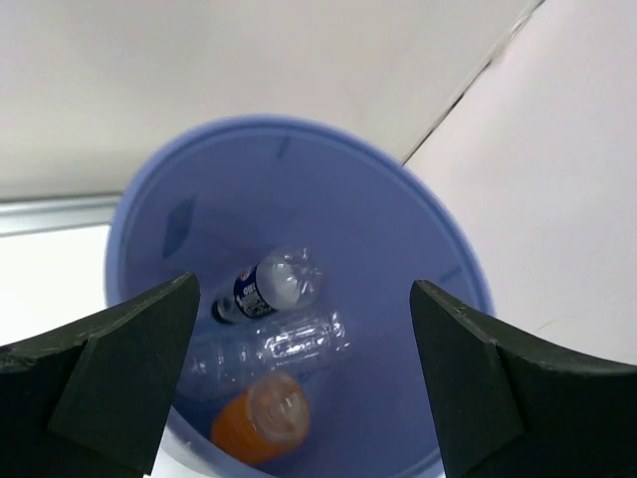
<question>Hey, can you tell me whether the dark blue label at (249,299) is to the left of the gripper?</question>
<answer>Yep.</answer>
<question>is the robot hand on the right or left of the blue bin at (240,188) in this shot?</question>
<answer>Right.</answer>
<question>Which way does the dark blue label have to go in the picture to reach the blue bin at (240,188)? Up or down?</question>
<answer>Up.</answer>
